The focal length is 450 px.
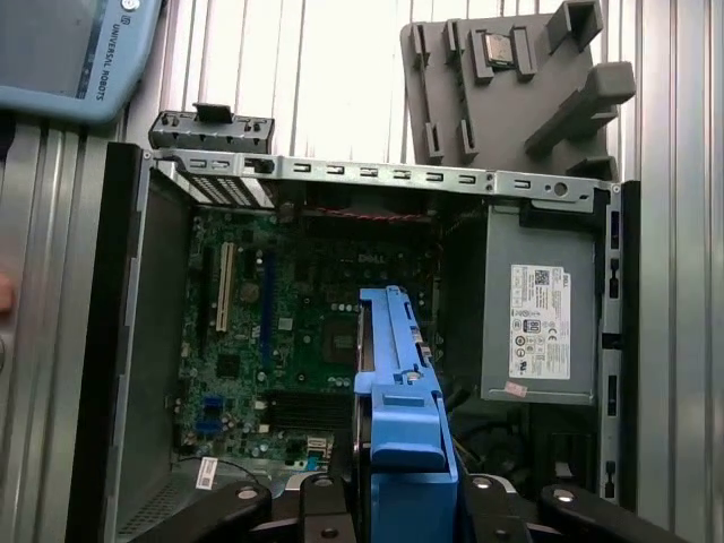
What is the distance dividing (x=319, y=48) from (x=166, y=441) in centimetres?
43.0

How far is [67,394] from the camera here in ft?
1.449

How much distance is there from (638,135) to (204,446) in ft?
1.832

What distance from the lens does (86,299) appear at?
1.473 ft

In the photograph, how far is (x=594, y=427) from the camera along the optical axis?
30.1 centimetres

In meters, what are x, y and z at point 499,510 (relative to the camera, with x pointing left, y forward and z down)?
(-0.030, 0.098, 0.052)

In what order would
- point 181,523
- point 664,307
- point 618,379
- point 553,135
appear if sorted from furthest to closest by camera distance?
point 664,307 > point 553,135 > point 618,379 > point 181,523

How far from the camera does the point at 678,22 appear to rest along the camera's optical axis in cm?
50.4

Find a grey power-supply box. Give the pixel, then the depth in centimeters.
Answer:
(537, 316), 30.7 centimeters

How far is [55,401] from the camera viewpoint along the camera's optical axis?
441mm

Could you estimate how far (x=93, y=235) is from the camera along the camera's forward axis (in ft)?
1.489

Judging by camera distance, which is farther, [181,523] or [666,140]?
[666,140]

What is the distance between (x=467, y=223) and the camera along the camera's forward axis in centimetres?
36.5

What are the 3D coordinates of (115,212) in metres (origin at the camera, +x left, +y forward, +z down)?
(0.157, 0.284, -0.042)

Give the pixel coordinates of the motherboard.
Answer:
[282, 327]

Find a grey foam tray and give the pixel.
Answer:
[510,78]

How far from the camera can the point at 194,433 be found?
0.417 meters

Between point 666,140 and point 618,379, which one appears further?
point 666,140

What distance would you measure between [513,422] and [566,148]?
292 millimetres

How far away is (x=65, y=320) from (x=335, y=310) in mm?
274
